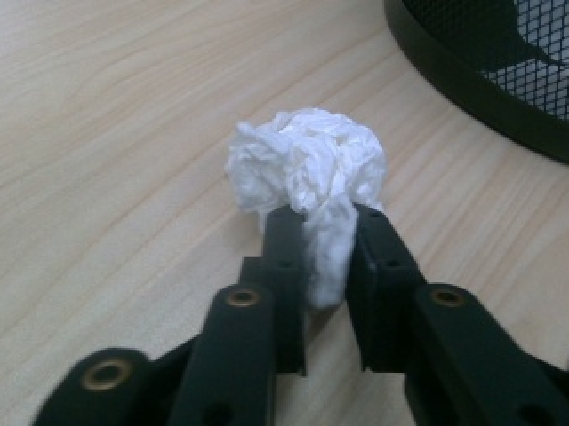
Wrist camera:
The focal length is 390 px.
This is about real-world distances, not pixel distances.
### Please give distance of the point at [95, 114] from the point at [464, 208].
about 13.4 cm

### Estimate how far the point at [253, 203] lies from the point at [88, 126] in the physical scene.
about 7.1 cm

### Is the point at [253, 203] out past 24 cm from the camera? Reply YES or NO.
NO

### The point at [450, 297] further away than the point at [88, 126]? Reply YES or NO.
NO

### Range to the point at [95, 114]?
about 13.5 cm

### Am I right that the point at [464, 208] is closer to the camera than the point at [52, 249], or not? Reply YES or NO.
NO

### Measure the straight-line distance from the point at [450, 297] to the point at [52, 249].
about 10.3 cm

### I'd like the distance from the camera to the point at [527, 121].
about 14.7 cm

